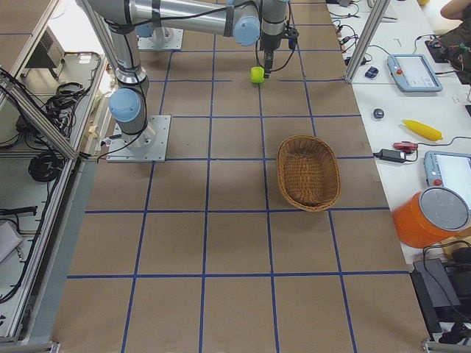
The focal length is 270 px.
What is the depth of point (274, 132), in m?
1.257
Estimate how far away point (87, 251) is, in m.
0.989
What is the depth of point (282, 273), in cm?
94.9
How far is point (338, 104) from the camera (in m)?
1.339
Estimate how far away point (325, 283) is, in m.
0.930
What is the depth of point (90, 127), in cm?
227.7
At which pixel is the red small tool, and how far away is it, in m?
(405, 146), 1.273 m
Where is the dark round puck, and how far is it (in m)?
(377, 113), 1.387 m
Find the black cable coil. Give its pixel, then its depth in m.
(45, 167), 1.970 m
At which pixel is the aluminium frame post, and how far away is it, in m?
(377, 15), 1.098 m
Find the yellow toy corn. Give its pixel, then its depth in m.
(428, 133), 1.296 m
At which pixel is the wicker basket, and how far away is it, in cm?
(309, 179), 111.1 cm
